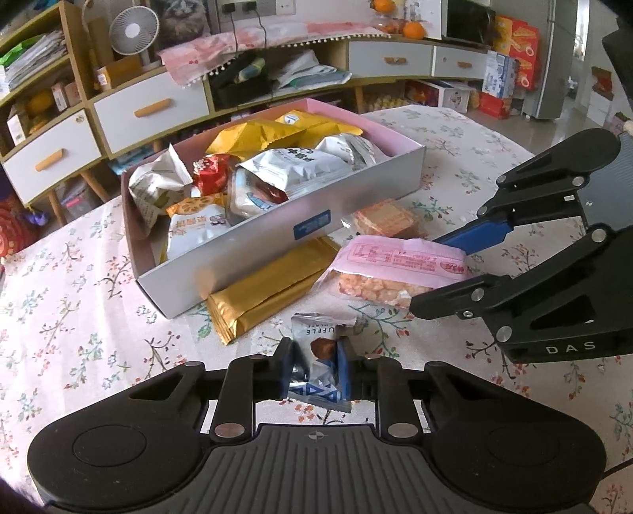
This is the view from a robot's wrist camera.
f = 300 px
grey snack box position in the image: column 277, row 233
pixel of the gold pack: column 273, row 285
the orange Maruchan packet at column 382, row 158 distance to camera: Not in view
